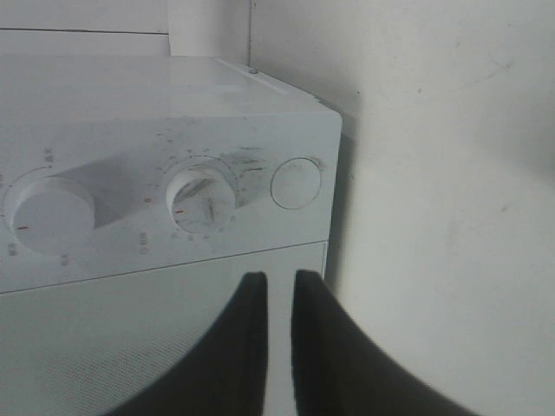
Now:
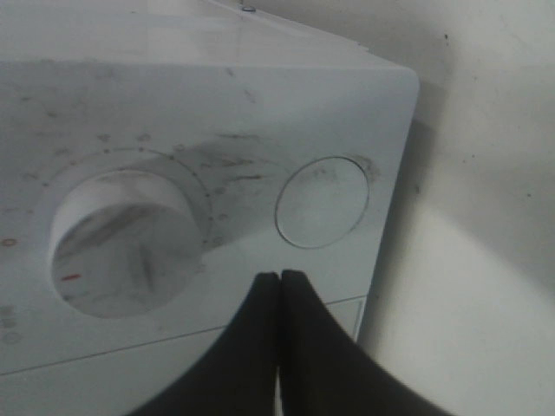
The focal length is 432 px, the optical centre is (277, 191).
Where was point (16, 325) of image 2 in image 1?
[146, 244]
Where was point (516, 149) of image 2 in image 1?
[387, 148]
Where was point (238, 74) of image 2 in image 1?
[248, 119]
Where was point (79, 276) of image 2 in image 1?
[182, 211]
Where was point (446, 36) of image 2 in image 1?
[358, 92]
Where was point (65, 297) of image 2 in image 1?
[176, 221]
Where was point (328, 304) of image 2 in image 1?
[305, 244]
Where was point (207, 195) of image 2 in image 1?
[236, 178]
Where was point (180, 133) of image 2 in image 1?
[223, 147]
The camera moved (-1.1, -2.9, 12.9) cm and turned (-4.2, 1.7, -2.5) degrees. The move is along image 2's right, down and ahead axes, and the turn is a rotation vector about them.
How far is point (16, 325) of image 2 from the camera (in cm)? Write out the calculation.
Same point in image 1: (146, 244)
Lens distortion: small
With the camera's turn undone = (146, 244) rotated by (4.2, -1.7, 2.5) degrees = (131, 206)
Disparity in y = 206 − 325 = -119 px
Pixels from centre = 206 − 191 = 15 px
Depth = (focal length × move down − pixels from centre × move ahead) ÷ disparity = (432 × (-2.9) − 15 × 12.9) ÷ (-119) = (-1252.8 − 193.5) ÷ (-119) = -1446.3 ÷ (-119) = 12.2 cm
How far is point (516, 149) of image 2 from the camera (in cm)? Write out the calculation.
Same point in image 1: (387, 148)
Lens distortion: small
With the camera's turn undone = (387, 148) rotated by (4.2, -1.7, 2.5) degrees = (377, 121)
Disparity in x = 377 − 516 = -139 px
Pixels from centre = 377 − 277 = 100 px
Depth = (focal length × move right − pixels from centre × move ahead) ÷ disparity = (432 × (-1.1) − 100 × 12.9) ÷ (-139) = (-475.2 − 1290) ÷ (-139) = -1765.2 ÷ (-139) = 12.7 cm
